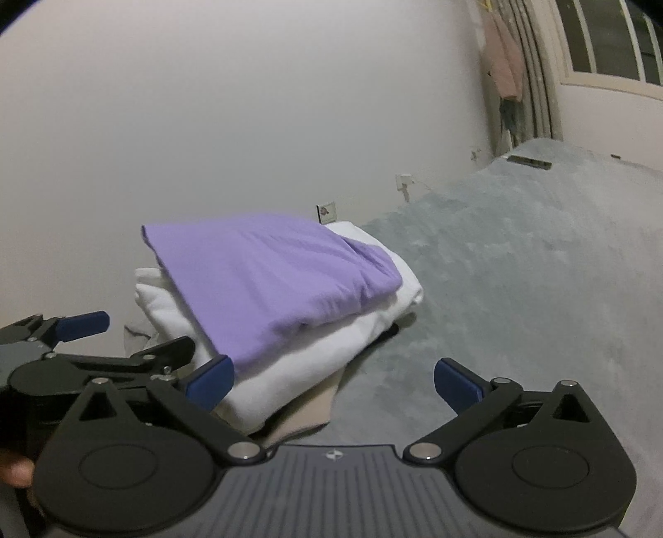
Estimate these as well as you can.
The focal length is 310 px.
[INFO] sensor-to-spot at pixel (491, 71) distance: 1.591 m.
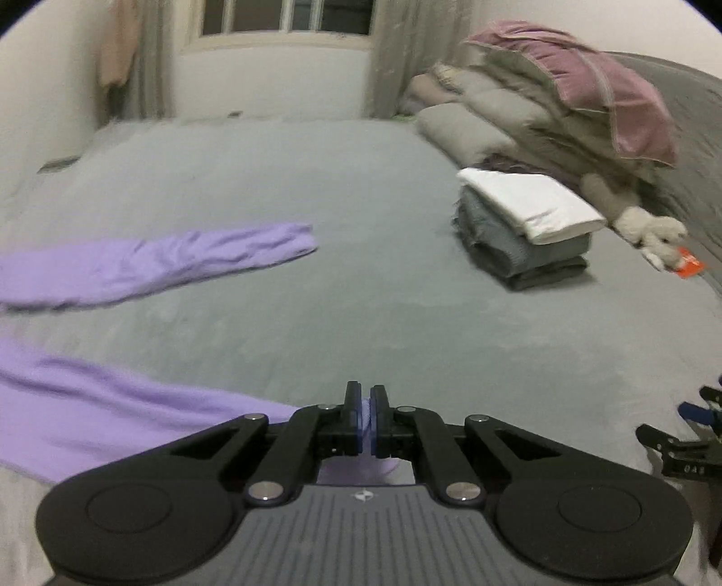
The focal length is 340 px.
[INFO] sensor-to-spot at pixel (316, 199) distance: 0.490 m.
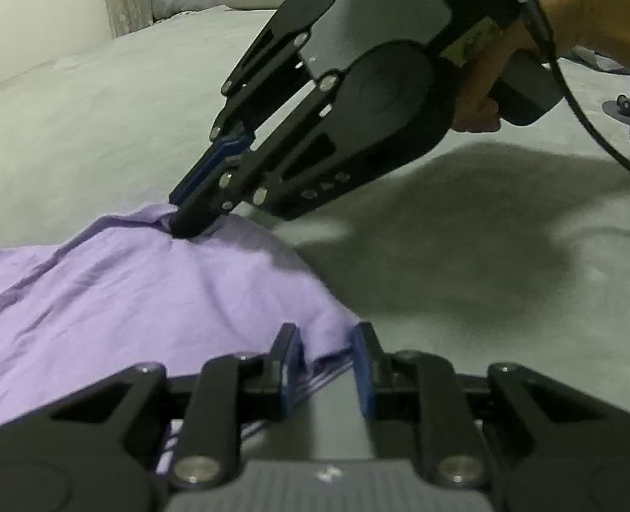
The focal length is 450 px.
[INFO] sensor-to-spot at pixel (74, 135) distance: 0.415 m.
